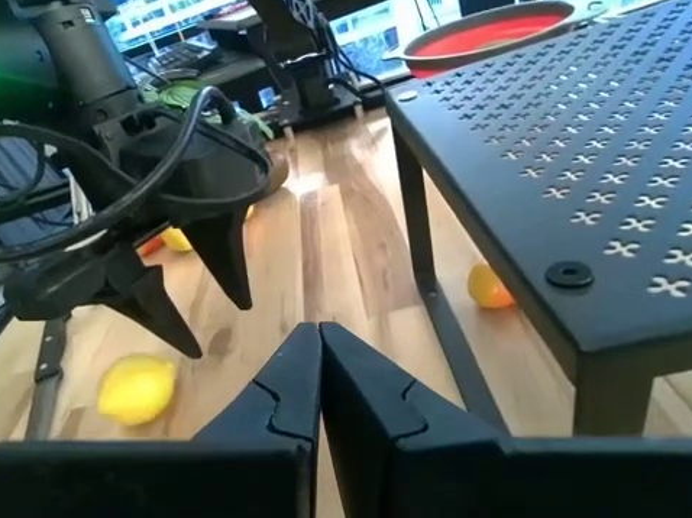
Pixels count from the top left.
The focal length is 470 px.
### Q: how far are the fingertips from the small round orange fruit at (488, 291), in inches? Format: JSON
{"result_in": 8}

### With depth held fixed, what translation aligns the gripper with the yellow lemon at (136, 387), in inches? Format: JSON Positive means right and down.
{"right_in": -4, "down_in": 5}

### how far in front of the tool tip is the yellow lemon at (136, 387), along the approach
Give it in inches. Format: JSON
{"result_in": 6}

